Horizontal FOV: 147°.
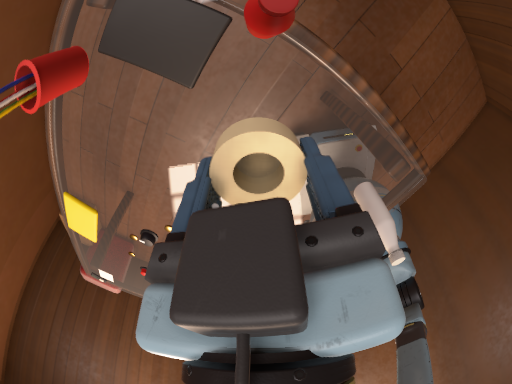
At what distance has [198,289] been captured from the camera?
0.040 m

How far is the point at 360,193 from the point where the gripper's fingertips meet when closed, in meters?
0.340

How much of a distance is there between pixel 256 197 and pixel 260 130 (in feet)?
0.181

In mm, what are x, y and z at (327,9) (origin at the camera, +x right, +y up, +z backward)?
(362, 923, -660)

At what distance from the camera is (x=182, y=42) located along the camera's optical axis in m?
0.218

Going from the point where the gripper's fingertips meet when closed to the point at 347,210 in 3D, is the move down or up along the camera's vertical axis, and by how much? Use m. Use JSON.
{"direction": "down", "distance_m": 0.033}

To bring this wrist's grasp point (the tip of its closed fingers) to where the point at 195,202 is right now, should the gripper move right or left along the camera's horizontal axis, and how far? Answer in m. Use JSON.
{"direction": "left", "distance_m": 0.038}

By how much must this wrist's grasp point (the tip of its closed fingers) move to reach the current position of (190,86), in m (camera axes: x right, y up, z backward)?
(-0.103, 0.138, -0.110)

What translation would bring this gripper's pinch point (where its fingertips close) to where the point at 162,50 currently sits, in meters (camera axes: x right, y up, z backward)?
(-0.141, 0.186, -0.065)

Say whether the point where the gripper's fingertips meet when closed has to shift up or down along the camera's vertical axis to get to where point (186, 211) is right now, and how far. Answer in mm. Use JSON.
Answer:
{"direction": "down", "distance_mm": 36}

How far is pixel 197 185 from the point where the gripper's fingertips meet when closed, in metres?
0.055

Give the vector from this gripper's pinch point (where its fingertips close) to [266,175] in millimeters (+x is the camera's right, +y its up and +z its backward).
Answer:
(7, -11, -7)

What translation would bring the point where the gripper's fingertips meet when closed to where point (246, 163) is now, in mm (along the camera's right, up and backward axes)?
(-10, -2, 1)

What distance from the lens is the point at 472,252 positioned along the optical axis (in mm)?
770

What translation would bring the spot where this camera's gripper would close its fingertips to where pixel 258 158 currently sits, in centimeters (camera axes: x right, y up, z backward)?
(0.0, 0.1, 0.4)

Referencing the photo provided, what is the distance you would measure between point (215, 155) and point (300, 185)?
2.52 inches

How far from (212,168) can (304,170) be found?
0.205ft

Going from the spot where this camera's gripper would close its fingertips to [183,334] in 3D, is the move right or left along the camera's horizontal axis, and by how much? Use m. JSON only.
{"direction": "left", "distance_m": 0.025}

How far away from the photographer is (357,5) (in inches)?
24.23

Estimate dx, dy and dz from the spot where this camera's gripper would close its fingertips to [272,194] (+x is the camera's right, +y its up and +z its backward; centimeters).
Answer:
(1.0, -2.6, 0.6)
